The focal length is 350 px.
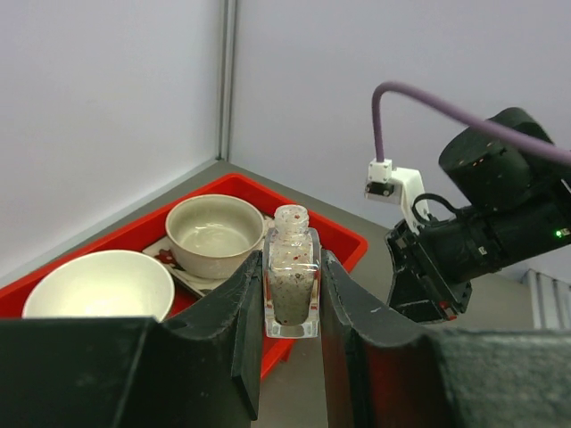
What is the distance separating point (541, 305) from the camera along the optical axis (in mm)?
607

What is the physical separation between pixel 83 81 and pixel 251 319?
55.7 cm

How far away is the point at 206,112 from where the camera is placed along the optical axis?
2.609 ft

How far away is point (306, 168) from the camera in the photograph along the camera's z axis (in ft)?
2.636

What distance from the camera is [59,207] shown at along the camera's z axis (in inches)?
21.76

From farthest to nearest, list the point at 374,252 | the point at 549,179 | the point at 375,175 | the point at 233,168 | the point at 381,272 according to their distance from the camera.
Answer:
the point at 233,168
the point at 374,252
the point at 381,272
the point at 375,175
the point at 549,179

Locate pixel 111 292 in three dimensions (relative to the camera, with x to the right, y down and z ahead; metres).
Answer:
(-0.232, 0.101, 0.451)

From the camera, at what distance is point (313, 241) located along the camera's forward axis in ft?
0.415

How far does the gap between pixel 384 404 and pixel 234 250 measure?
1.704 feet

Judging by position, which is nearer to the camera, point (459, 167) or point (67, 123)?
point (459, 167)

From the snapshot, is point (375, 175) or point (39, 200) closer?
point (375, 175)

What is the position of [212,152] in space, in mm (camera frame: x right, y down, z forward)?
(-195, -156, 881)

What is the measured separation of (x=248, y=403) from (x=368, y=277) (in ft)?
1.764

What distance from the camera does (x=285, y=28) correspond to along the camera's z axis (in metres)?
0.679

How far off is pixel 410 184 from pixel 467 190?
0.209ft

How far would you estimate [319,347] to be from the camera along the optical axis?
0.479m

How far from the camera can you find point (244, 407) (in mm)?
83

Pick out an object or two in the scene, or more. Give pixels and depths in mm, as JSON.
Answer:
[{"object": "open polish bottle", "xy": [292, 277], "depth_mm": 116}]
